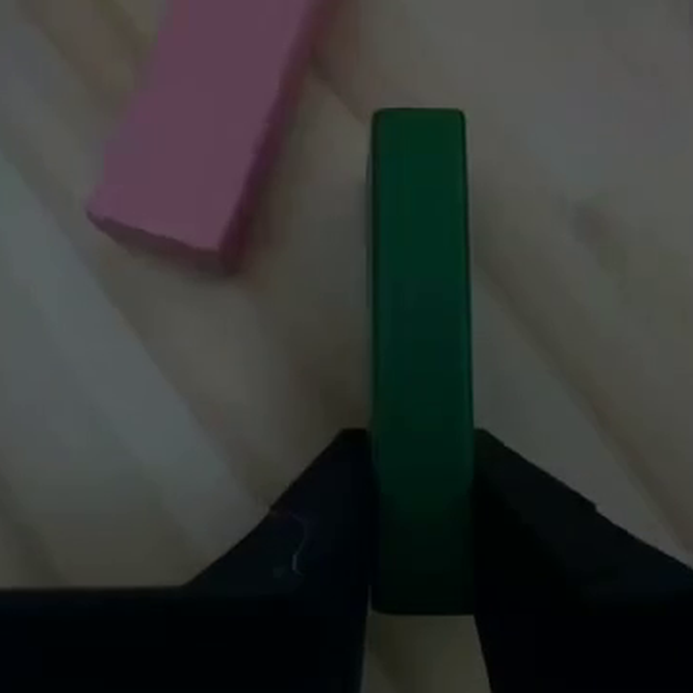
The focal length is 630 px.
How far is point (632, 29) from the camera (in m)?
0.119
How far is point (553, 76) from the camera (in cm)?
11.7
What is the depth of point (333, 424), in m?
0.106
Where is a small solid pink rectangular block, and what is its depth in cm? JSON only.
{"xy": [193, 143], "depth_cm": 10.0}
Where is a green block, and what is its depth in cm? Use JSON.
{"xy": [420, 243], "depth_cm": 8.5}
